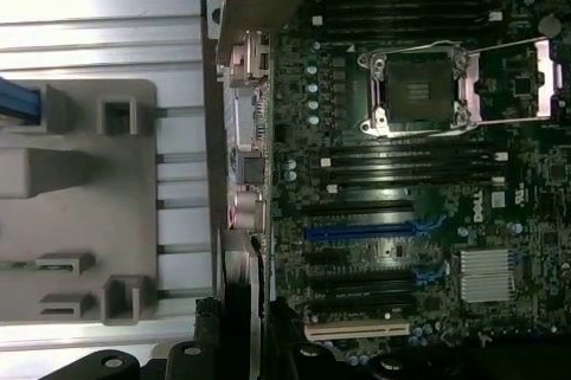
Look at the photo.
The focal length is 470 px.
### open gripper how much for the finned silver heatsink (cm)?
4.4 cm

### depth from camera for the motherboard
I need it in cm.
39.2 cm

